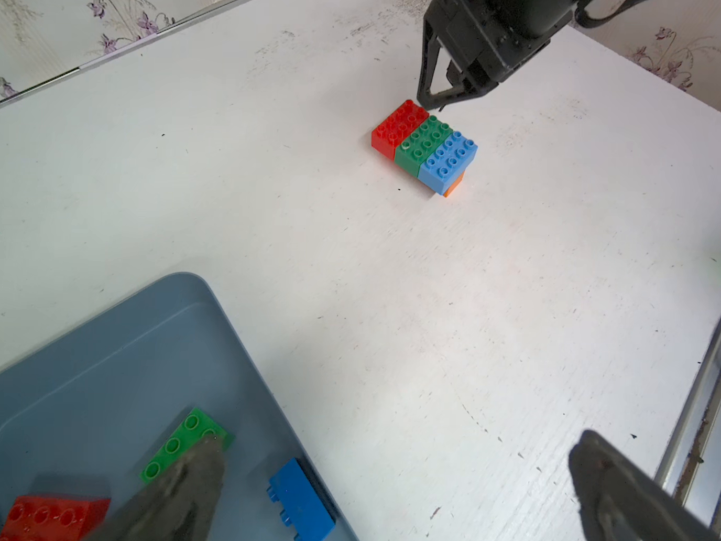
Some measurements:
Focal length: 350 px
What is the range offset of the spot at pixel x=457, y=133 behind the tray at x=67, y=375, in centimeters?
5.2
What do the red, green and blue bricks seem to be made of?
Plastic
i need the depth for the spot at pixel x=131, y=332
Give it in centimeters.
31.5
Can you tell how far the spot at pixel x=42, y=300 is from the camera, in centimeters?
33.8
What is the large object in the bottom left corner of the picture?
It is a blue-grey tray with a rounded corner.
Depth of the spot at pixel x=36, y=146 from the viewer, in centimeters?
40.8
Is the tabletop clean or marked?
It is marked with scuffs and small dark specks.
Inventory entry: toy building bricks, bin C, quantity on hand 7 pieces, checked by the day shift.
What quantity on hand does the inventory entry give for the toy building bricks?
7 pieces
